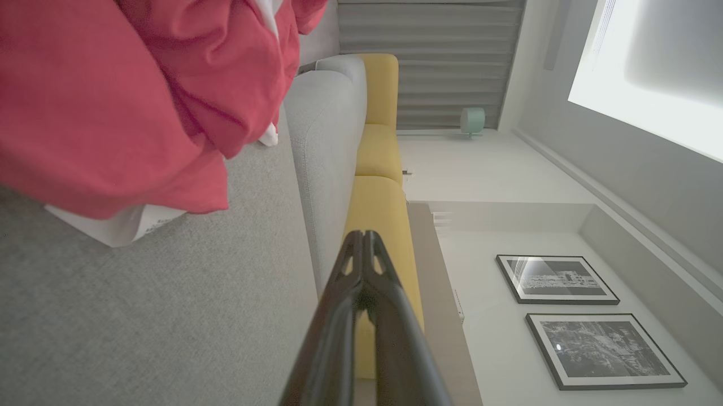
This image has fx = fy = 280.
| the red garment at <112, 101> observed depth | 0.08 meters |
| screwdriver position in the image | screwdriver not visible |
